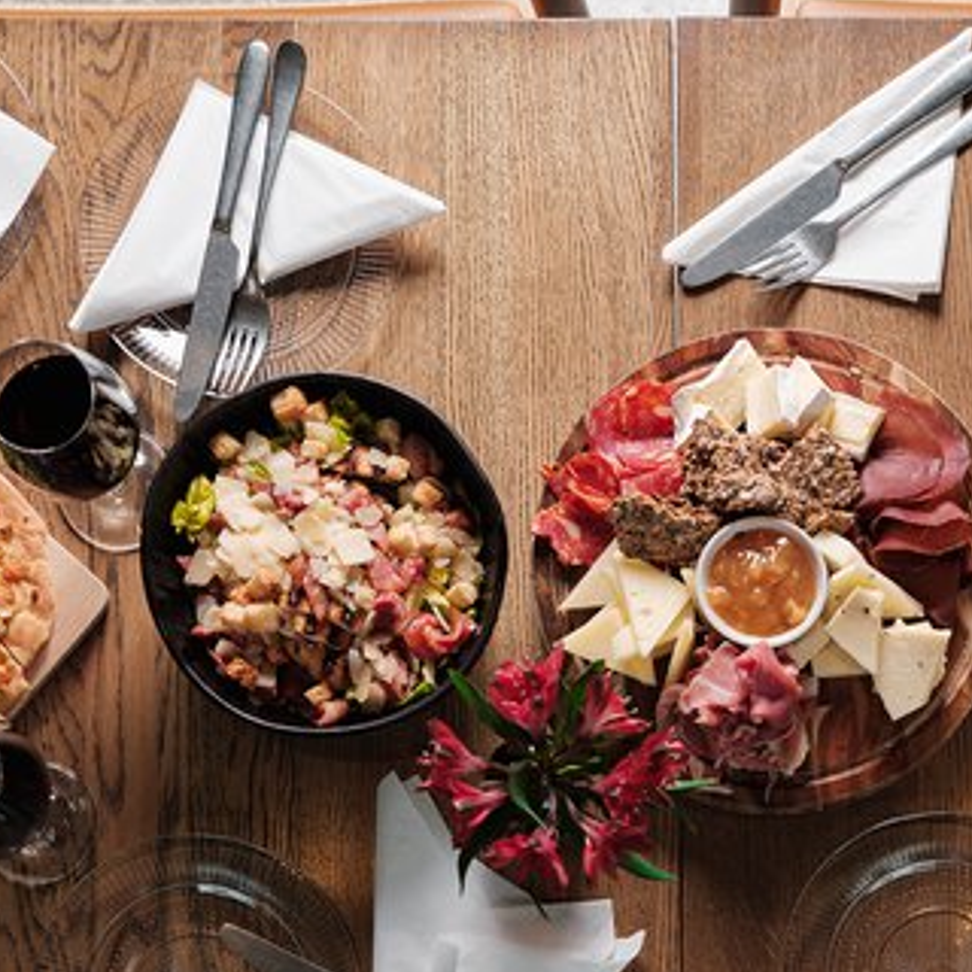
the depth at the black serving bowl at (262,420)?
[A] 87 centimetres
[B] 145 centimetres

[B] 145 centimetres

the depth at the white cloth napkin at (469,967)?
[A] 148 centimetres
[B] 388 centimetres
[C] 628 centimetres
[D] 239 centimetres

[A] 148 centimetres

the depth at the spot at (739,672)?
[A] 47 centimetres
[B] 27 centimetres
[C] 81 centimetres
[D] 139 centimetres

[D] 139 centimetres

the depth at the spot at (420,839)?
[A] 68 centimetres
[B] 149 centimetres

[B] 149 centimetres

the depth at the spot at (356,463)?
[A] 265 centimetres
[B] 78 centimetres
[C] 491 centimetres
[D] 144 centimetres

[D] 144 centimetres

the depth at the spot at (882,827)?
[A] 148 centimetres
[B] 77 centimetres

[A] 148 centimetres

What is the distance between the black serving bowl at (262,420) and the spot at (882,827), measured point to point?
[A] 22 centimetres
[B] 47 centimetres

[B] 47 centimetres

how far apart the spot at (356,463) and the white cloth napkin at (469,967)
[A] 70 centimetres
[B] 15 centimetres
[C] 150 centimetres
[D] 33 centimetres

[D] 33 centimetres

